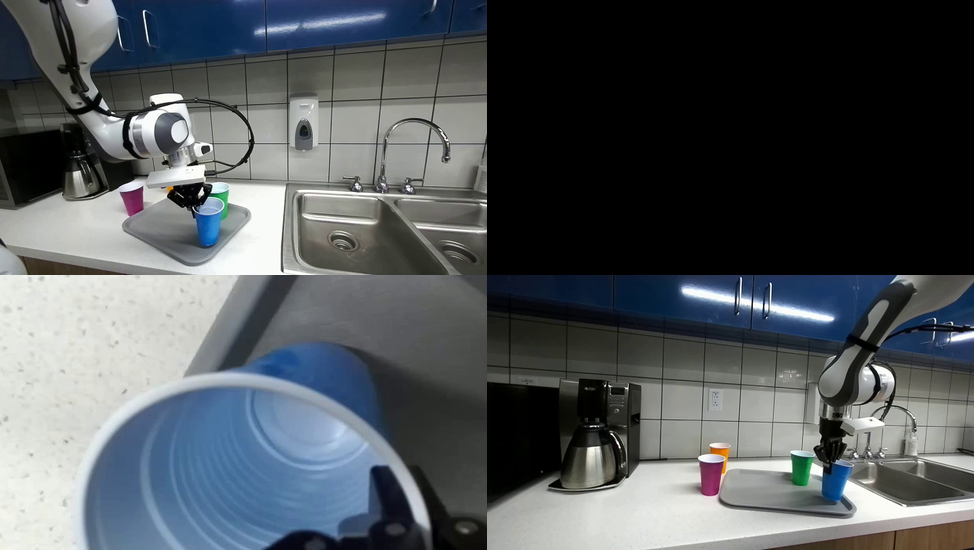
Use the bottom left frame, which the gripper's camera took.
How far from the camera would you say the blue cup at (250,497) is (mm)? Estimated at 220 millimeters.
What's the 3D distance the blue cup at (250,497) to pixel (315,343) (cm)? Around 7.7 centimeters.
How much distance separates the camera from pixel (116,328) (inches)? The camera is 10.6 inches from pixel (116,328).
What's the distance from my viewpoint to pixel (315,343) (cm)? Maybe 25.3 centimeters.
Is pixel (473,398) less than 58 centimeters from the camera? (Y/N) Y
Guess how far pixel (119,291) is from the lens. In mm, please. The depth is 262 millimeters.
